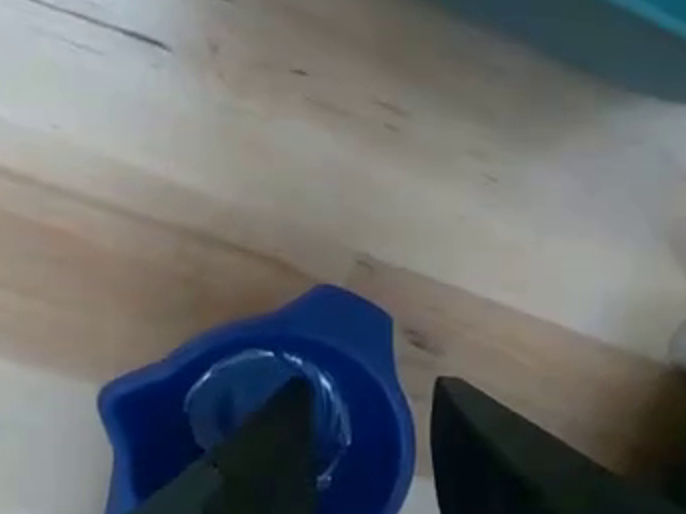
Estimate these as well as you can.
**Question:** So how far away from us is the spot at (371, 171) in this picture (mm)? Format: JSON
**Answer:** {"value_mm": 135}

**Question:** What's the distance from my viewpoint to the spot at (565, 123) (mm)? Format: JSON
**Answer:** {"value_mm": 142}

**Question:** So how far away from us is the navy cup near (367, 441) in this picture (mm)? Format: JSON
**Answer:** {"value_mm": 111}

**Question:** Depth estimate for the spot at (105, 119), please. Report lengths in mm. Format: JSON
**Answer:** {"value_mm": 122}

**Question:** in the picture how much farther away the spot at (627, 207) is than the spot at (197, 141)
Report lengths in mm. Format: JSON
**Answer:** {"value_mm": 22}

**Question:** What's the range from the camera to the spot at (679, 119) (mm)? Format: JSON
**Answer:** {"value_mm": 148}

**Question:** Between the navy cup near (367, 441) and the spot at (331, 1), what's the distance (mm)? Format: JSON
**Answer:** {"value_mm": 83}

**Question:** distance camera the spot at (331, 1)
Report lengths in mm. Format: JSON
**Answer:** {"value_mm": 128}

